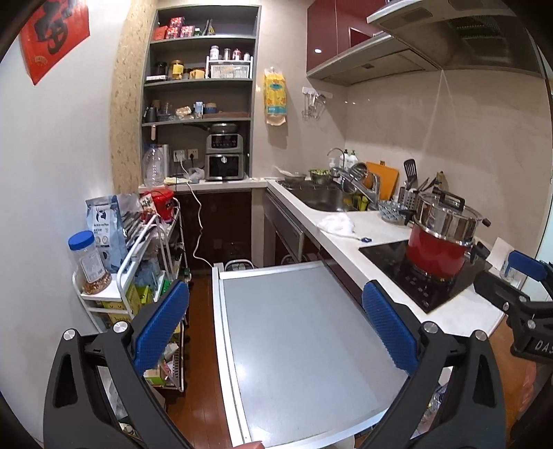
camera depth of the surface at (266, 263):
1.771 m
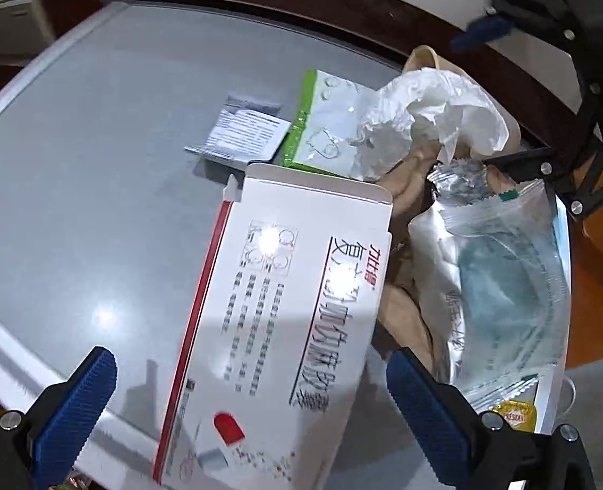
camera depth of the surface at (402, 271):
0.145 m
